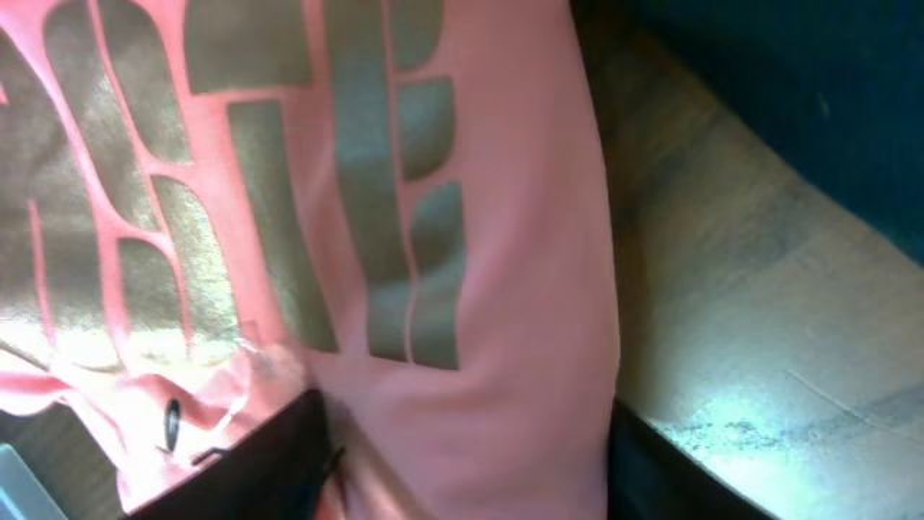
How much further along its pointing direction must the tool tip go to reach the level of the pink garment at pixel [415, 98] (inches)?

roughly 0.3 in

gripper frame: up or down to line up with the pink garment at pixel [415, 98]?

up

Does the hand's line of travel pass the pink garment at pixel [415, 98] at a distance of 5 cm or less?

no

